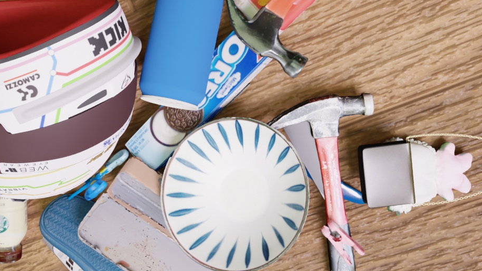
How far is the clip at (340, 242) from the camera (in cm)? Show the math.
Opposite edges: (322, 227), (351, 264)
Physical size parallel to the image plane ≈ 5.8 cm
Size in the image = √((351 - 322)² + (264 - 227)²) = 47 px
Focal length ≈ 480 px
Distance = focal length × physical size / size in the image = 480 × 5.8 / 47 = 59.2 cm
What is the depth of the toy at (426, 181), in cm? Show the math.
Opposite edges: (389, 209), (471, 155)
Physical size parallel to the image plane ≈ 12.2 cm
Size in the image = √((471 - 389)² + (209 - 155)²) = 98 px
Distance = focal length × physical size / size in the image = 480 × 12.2 / 98 = 59.8 cm
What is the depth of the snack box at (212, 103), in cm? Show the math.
Opposite edges: (249, 49), (142, 161)
Physical size parallel to the image plane ≈ 20.3 cm
Size in the image = √((249 - 142)² + (161 - 49)²) = 155 px
Distance = focal length × physical size / size in the image = 480 × 20.3 / 155 = 62.9 cm
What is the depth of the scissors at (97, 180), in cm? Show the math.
Opposite edges: (70, 200), (124, 149)
Physical size parallel to the image plane ≈ 10.0 cm
Size in the image = √((124 - 70)² + (200 - 149)²) = 74 px
Distance = focal length × physical size / size in the image = 480 × 10.0 / 74 = 64.9 cm
